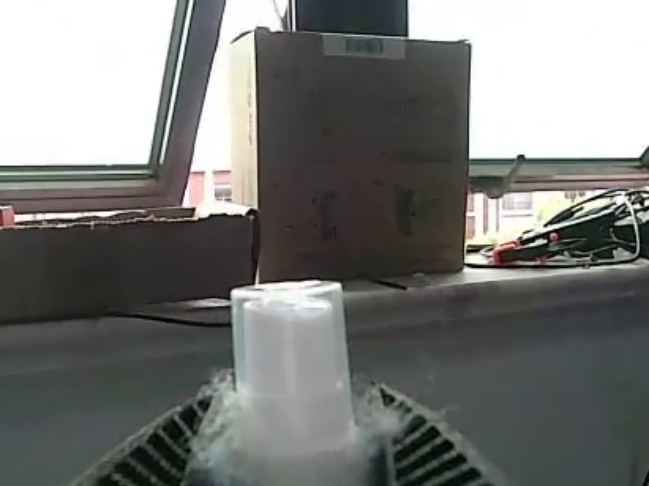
* **the spot at pixel x=493, y=164 or the spot at pixel x=384, y=300 in front:** spot at pixel x=384, y=300
* **depth of the spot at pixel x=618, y=111 (inches):** 50.1
* **closer to viewer the spot at pixel x=577, y=130 vs the spot at pixel x=471, y=284:** spot at pixel x=471, y=284
* **the spot at pixel x=498, y=272 to the spot at pixel x=493, y=164 dist (inches):** 24.2
* **depth of the spot at pixel x=498, y=272 (inches):** 23.7
* **depth reading for the spot at pixel x=534, y=379 (inches):** 24.2
